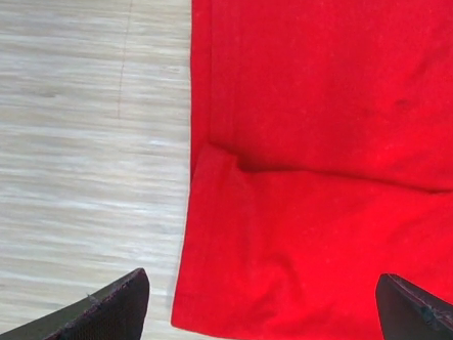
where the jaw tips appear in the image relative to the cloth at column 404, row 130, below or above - below
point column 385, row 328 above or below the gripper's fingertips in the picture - below
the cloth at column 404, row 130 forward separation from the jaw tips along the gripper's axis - 6in
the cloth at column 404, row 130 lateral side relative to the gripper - right
